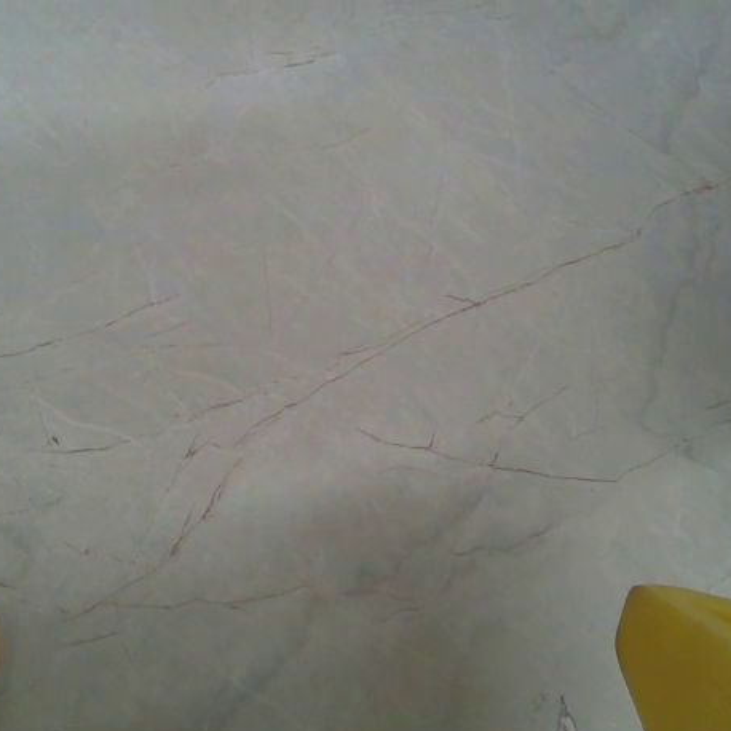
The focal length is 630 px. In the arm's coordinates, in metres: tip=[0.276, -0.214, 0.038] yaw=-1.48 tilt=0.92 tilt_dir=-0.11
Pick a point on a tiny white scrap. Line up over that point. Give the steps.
Tiny white scrap: pixel (567, 727)
Spot straight below the gripper: (274, 631)
Offset right in the picture ≈ 0.058 m
Offset up in the picture ≈ -0.016 m
Picture right, in the arm's axes = (cos(yaw), sin(yaw)) = (cos(-1.48), sin(-1.48)) = (0.091, -0.996)
Picture up, in the arm's axes = (-sin(yaw), cos(yaw)) = (0.996, 0.091)
Move = offset right * picture right + offset up * picture up = 0.058 * (0.091, -0.996) + (-0.016) * (0.996, 0.091) = (-0.011, -0.059) m
New position = tip + move = (0.276, -0.214) + (-0.011, -0.059) = (0.265, -0.273) m
Length of the move = sqrt((-0.011)^2 + (-0.059)^2) = 0.060 m
Lined up already (within 0.02 m)? 0.060 >= 0.02, so no
